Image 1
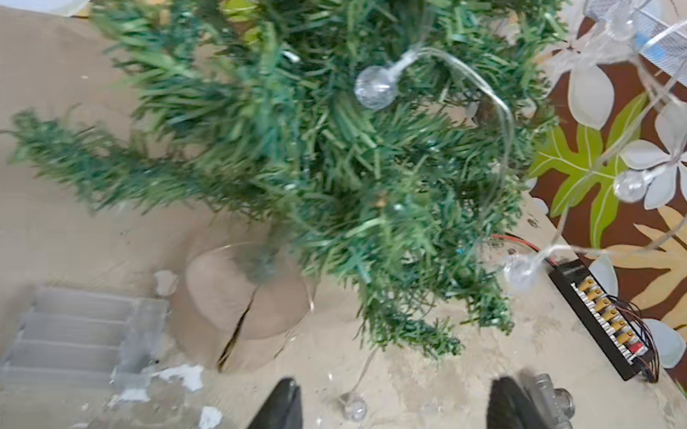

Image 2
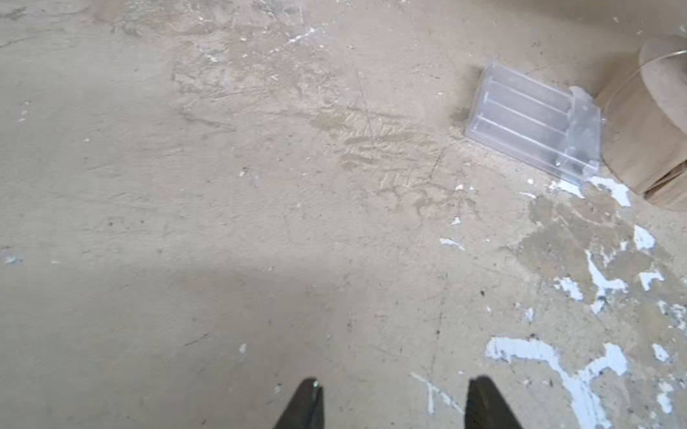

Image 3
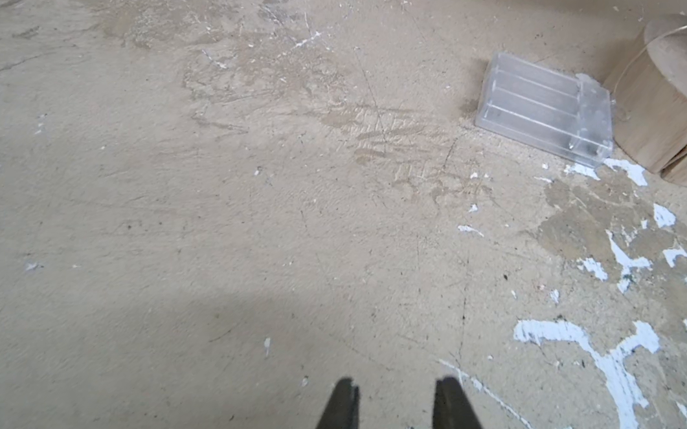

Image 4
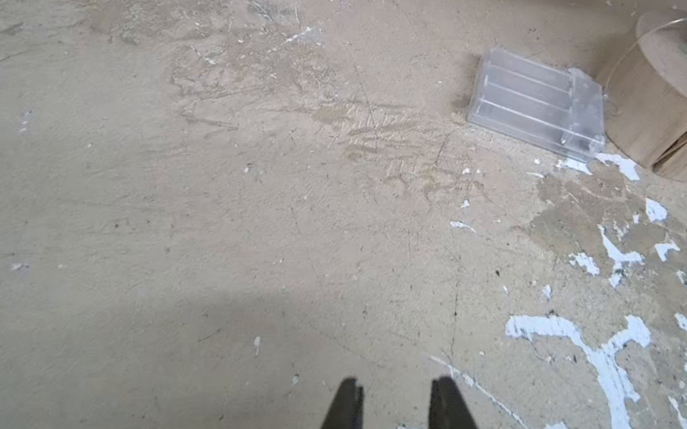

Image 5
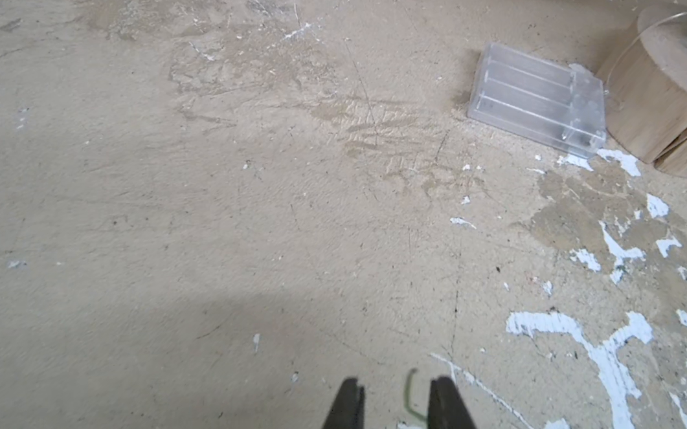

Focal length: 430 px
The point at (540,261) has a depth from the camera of 0.206 meters.
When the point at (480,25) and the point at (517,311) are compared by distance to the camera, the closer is the point at (517,311).
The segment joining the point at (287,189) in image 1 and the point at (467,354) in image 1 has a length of 0.323 meters.
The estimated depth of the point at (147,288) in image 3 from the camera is 0.189 meters.
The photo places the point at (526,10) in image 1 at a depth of 0.174 meters.
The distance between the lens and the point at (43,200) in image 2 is 0.203 meters.
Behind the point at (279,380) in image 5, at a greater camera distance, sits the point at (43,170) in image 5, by 0.031 meters.
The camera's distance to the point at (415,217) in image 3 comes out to 0.215 meters.
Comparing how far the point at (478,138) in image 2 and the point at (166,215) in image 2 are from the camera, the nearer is the point at (166,215) in image 2.
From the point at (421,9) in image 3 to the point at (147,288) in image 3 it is 0.239 meters.
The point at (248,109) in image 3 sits 0.238 meters from the camera.
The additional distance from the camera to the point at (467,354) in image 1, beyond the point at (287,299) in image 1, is 0.102 meters.
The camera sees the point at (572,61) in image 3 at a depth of 0.288 meters.
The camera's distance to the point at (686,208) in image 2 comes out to 0.245 meters.
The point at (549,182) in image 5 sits 0.229 meters from the camera.
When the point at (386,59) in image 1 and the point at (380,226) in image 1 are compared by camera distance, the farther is the point at (386,59) in image 1.
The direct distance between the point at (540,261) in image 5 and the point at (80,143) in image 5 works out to 0.222 meters.
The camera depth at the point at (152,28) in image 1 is 0.152 meters.
